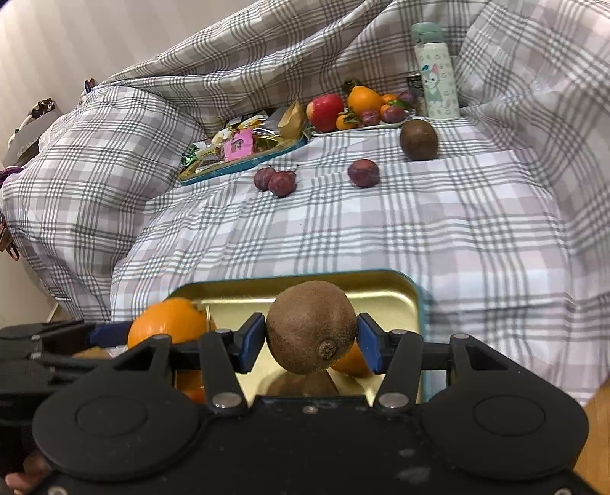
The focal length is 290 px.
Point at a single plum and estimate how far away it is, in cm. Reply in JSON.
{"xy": [363, 173], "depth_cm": 36.4}
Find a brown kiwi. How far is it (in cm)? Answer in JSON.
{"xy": [311, 328], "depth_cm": 12.5}
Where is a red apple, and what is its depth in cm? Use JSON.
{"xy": [325, 107], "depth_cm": 50.0}
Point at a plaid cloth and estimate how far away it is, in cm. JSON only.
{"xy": [380, 228], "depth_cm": 32.2}
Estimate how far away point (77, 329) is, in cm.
14.6
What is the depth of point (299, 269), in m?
0.312
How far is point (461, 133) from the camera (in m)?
0.406
